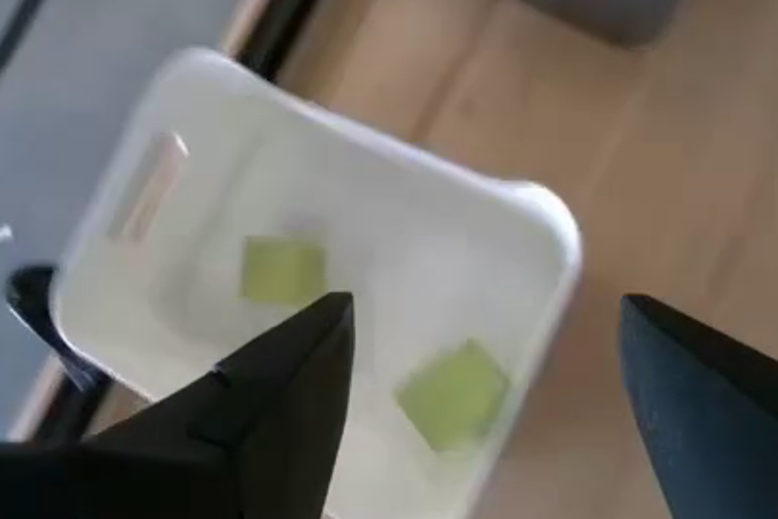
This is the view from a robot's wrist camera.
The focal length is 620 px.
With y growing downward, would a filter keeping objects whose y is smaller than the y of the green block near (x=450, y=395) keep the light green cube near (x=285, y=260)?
Yes.
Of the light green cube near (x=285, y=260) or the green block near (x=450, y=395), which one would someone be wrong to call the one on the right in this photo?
The light green cube.
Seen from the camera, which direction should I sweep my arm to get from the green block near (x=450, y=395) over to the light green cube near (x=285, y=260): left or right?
Left.
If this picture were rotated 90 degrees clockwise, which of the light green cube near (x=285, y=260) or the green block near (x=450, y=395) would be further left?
The green block.
